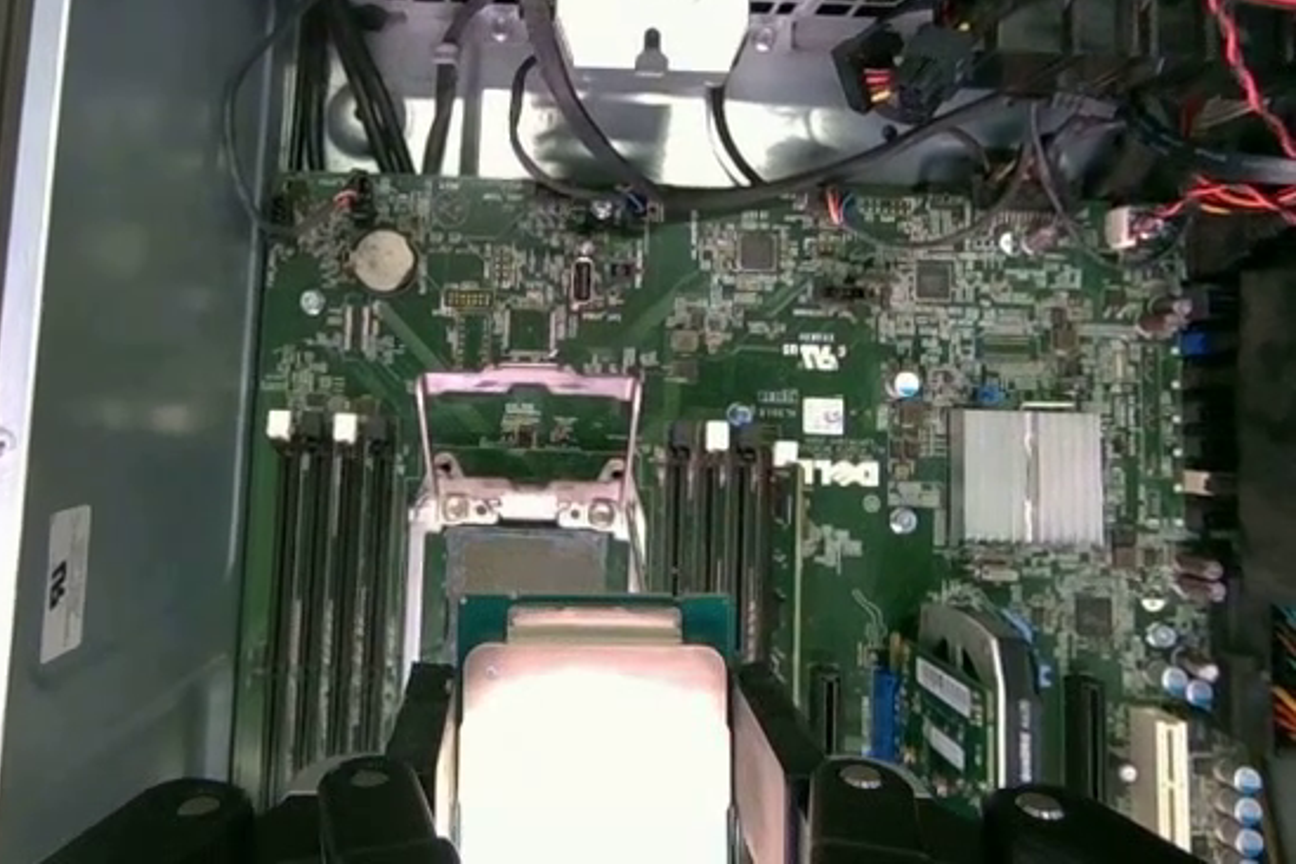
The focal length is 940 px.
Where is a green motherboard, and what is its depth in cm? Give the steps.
Position in the image: (867, 440)
Endpoints: (254, 477), (1178, 531)
Apparent size = √((1178 − 254)² + (531 − 477)²) = 926 px
Actual size ≈ 29.9 cm
Distance from the camera = focal length × actual size / apparent size = 940 × 29.9 / 926 = 30.4 cm
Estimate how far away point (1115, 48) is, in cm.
23.7
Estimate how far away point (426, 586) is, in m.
0.297
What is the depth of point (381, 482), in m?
0.299
